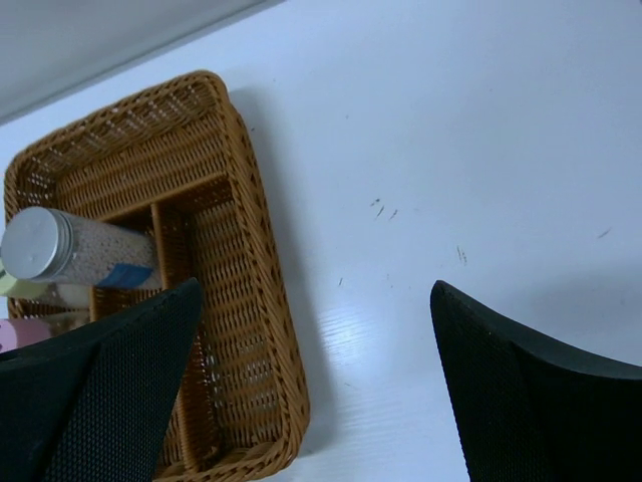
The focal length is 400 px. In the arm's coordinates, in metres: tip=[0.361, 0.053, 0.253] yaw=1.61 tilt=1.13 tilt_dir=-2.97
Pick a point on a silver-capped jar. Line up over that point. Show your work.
Silver-capped jar: pixel (50, 245)
Going straight down, the gripper lands at: (396, 317)
Gap right in the image ~ -0.237 m
Gap up in the image ~ 0.048 m
Image right, in the arm's axes = (cos(yaw), sin(yaw)) = (cos(1.61), sin(1.61)) = (-0.039, 0.999)
Image up, in the arm's axes = (-sin(yaw), cos(yaw)) = (-0.999, -0.039)
Move = gap right * image right + gap up * image up = -0.237 * (-0.039, 0.999) + 0.048 * (-0.999, -0.039) = (-0.039, -0.239) m
New position = tip + move = (0.361, 0.053) + (-0.039, -0.239) = (0.322, -0.186) m
Length of the move = sqrt((-0.039)**2 + (-0.239)**2) = 0.242 m
Lined up before the move (within 0.02 m)? 0.242 >= 0.02, so no
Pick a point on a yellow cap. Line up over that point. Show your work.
Yellow cap: pixel (14, 288)
Going straight down, the gripper lands at: (396, 317)
Gap right in the image ~ -0.326 m
Gap up in the image ~ 0.023 m
Image right, in the arm's axes = (cos(yaw), sin(yaw)) = (cos(1.61), sin(1.61)) = (-0.039, 0.999)
Image up, in the arm's axes = (-sin(yaw), cos(yaw)) = (-0.999, -0.039)
Move = gap right * image right + gap up * image up = -0.326 * (-0.039, 0.999) + 0.023 * (-0.999, -0.039) = (-0.010, -0.327) m
New position = tip + move = (0.361, 0.053) + (-0.010, -0.327) = (0.351, -0.274) m
Length of the move = sqrt((-0.010)**2 + (-0.327)**2) = 0.327 m
Lined up before the move (within 0.02 m)? 0.327 >= 0.02, so no
